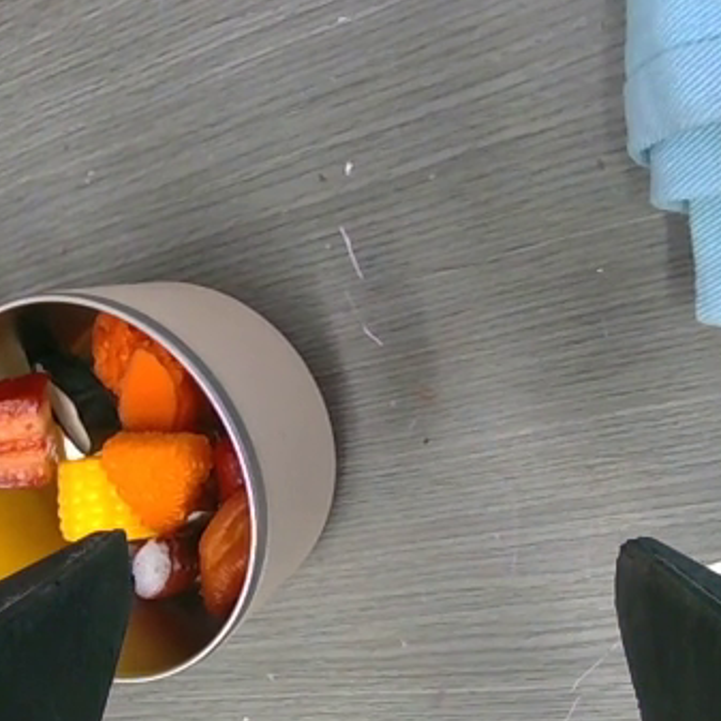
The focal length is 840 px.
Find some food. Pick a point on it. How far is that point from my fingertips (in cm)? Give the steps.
Where the fingertips would meet: at (370, 553), depth ≈ 14.9 cm
Food: at (16, 433), depth ≈ 25.2 cm
Forward = object depth - fingertip depth = 25.2 - 14.9 = 10.3 cm
Right of the fingertips ≈ -10.8 cm
Down from the fingertips ≈ -2.4 cm
Straight-line distance = √(forward² + right² + down²) = √(10.3² + (-10.8)² + (-2.4)²) = 15.1 cm
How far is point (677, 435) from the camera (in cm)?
23.7
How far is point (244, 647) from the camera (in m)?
0.307
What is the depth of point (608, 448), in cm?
24.4
